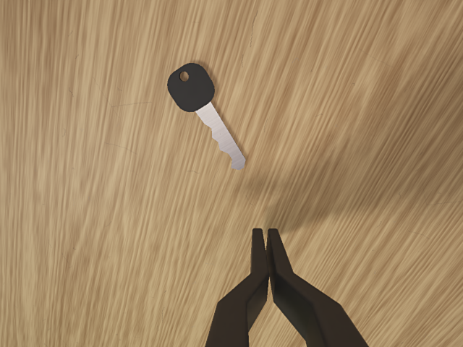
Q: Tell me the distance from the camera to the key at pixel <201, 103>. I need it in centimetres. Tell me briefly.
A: The depth is 11.0 cm.
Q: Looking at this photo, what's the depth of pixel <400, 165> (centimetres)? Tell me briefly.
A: 12.7 cm or so.
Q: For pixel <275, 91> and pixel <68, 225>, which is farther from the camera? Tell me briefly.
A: Pixel <68, 225> is farther.
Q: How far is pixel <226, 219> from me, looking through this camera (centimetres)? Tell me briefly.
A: The camera is 13.5 cm from pixel <226, 219>.
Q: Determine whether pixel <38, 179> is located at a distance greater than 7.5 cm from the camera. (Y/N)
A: Y
